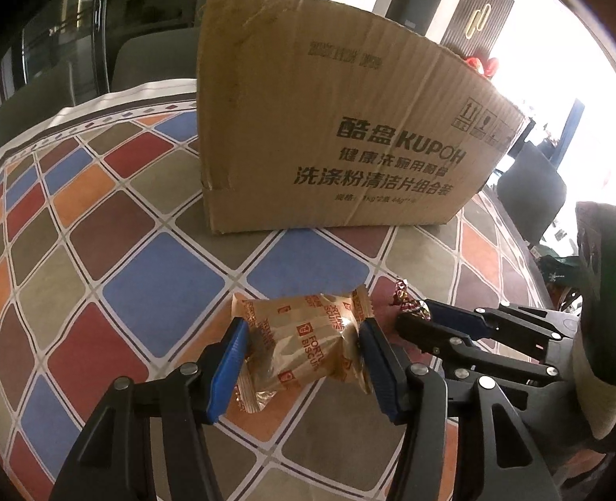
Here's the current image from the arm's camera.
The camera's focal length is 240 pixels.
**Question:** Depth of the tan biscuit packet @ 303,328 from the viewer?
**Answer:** ~10.7 cm.

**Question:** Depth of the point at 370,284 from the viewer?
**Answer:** ~17.1 cm.

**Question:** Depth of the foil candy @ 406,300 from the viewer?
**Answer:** ~15.4 cm.

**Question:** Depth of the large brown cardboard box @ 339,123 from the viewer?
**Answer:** ~10.7 cm.

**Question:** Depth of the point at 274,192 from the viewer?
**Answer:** ~13.8 cm.

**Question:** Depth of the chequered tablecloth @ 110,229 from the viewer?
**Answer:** ~14.4 cm.

